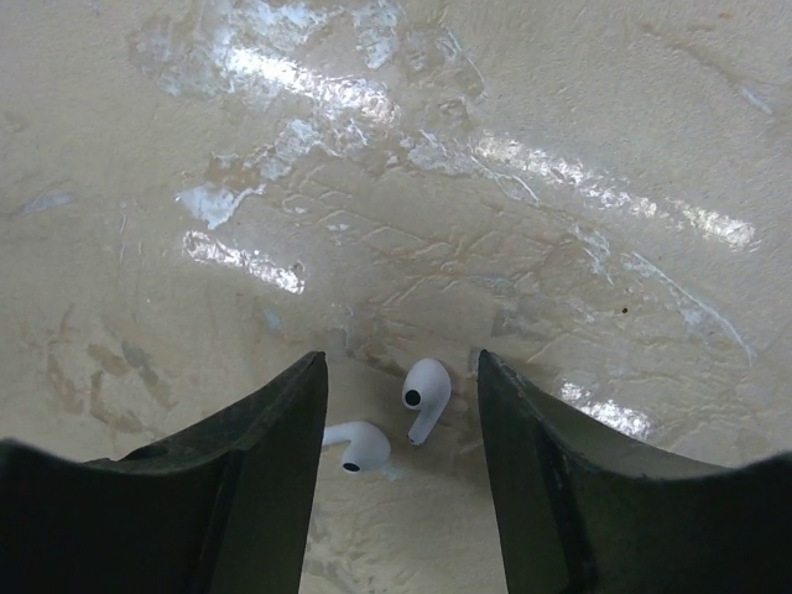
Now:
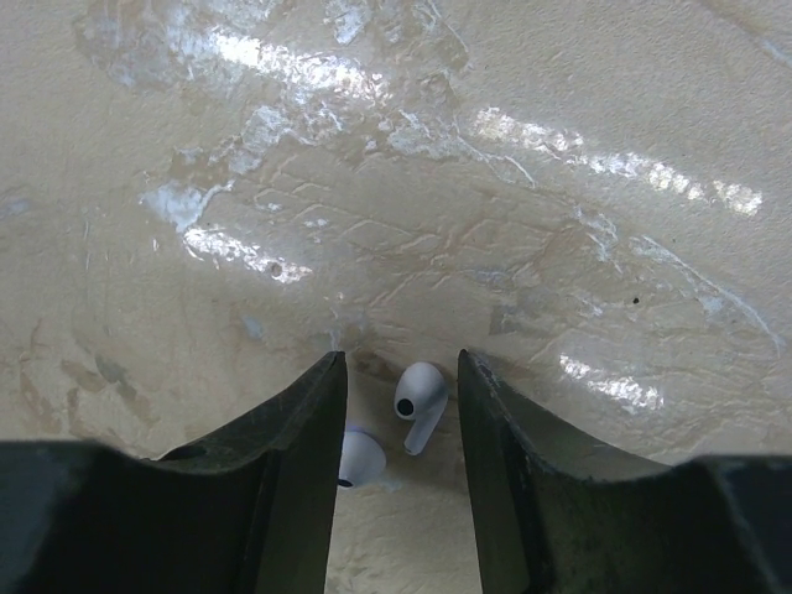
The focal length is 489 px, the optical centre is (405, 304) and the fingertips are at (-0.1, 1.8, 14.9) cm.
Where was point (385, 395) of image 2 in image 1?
[392, 387]
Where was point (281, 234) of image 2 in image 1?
[305, 236]
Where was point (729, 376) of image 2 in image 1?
[706, 383]
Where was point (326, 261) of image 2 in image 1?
[345, 262]
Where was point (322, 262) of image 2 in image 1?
[341, 263]
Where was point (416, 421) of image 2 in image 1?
[420, 413]
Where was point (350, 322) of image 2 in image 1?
[364, 319]
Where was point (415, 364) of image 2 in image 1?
[422, 360]
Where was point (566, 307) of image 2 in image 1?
[562, 313]
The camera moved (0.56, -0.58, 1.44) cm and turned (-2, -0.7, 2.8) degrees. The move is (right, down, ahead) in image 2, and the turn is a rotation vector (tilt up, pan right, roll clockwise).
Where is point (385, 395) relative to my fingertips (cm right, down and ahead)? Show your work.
Same point in image 1: (392, 387)
Lens distortion: small
Without the rotation = (392, 387) rotated by (2, 0.7, -2.8) degrees = (402, 370)
Disparity in y = 370 - 395 = -25 px
Pixels from centre = 370 - 304 = 66 px
Depth = (focal length * move down - pixels from centre * move ahead) / disparity = (489 * (-0.58) - 66 * 1.44) / (-25) = (-283.62 - 95.04) / (-25) = -378.66 / (-25) = 15.1 cm
Right of the camera = (x - centre x) * depth / focal length = (385 - 405) * 15.1 / 489 = -0.6 cm
Down from the camera = (y - centre y) * depth / focal length = (395 - 304) * 15.1 / 489 = 2.8 cm
Offset = (right, down, depth) - fingertips = (-0.6, 2.8, 15.1) - (-0.1, 1.8, 14.9) = (-0.5, 1.0, 0.2) cm
Would closing now pinch that exact spot? yes
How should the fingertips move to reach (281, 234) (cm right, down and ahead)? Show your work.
Same point in image 1: (305, 236)
Lens distortion: small
Without the rotation = (305, 236) rotated by (2, 0.7, -2.8) degrees = (307, 224)
Disparity in x = 307 - 281 = 26 px
Pixels from centre = 307 - 405 = -98 px
Depth = (focal length * move right - pixels from centre * move ahead) / disparity = (489 * 0.56 - (-98) * 1.44) / 26 = (273.84 - (-141.12)) / 26 = 414.96 / 26 = 16.0 cm
Right of the camera = (x - centre x) * depth / focal length = (281 - 405) * 16.0 / 489 = -4.1 cm
Down from the camera = (y - centre y) * depth / focal length = (234 - 304) * 16.0 / 489 = -2.3 cm
Offset = (right, down, depth) - fingertips = (-4.1, -2.3, 16.0) - (-0.1, 1.8, 14.9) = (-4.0, -4.1, 1.1) cm
Would closing now pinch that exact spot? no
